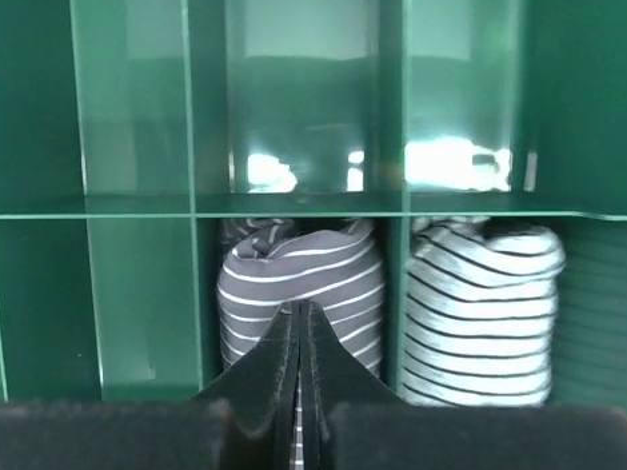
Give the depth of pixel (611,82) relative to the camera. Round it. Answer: about 6 inches
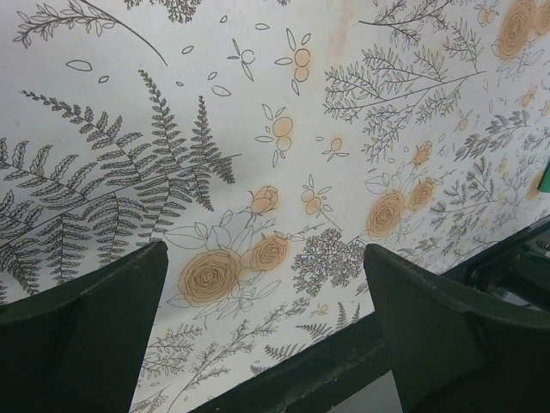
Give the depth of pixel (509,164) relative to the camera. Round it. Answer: about 13 inches
